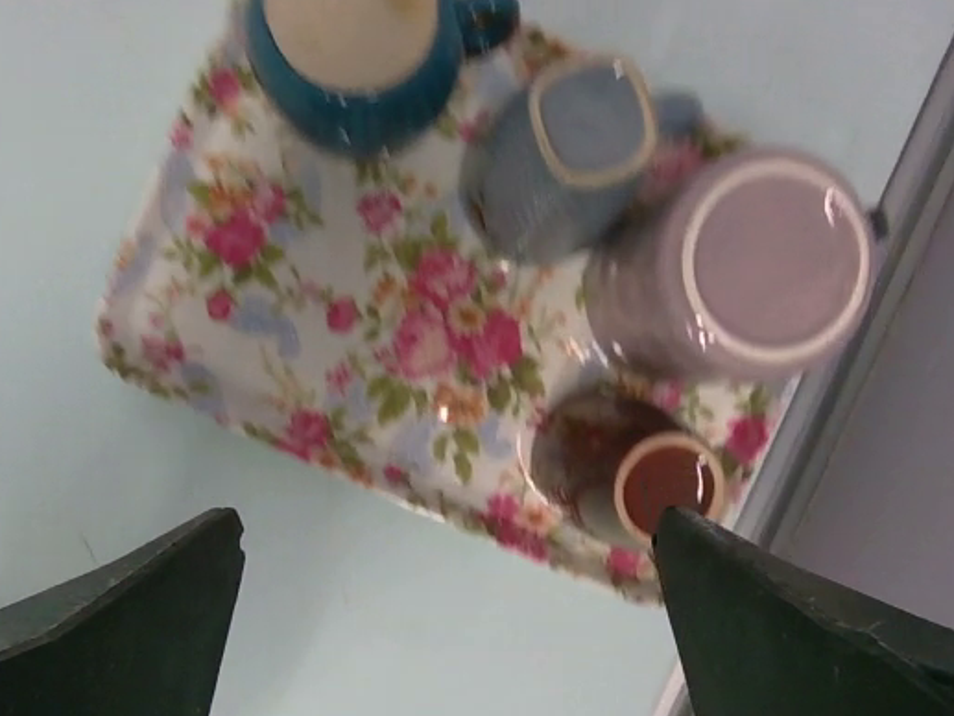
Operator: Not the length, the width: how wide is the mug at x=552, y=174? Use inches. Round it.
Robot: 2 inches
Operator: Please compute the straight-line distance between the mug at x=552, y=174 and the floral tray at x=303, y=294. Use inches. Round it.
Robot: 5 inches
Operator: Need the closer of the mug at x=552, y=174 and the floral tray to the camera.
Robot: The mug
